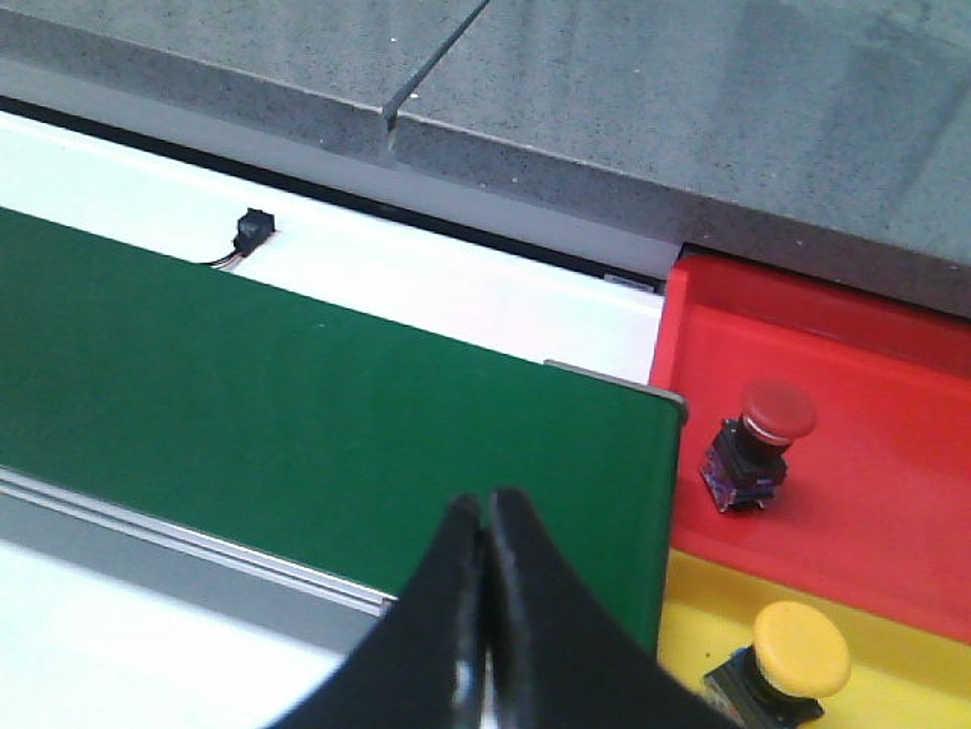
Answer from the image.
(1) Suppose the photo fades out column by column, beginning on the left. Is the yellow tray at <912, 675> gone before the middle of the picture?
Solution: no
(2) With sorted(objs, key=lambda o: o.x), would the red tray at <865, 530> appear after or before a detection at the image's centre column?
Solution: after
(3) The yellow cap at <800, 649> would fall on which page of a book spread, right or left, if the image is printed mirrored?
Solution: left
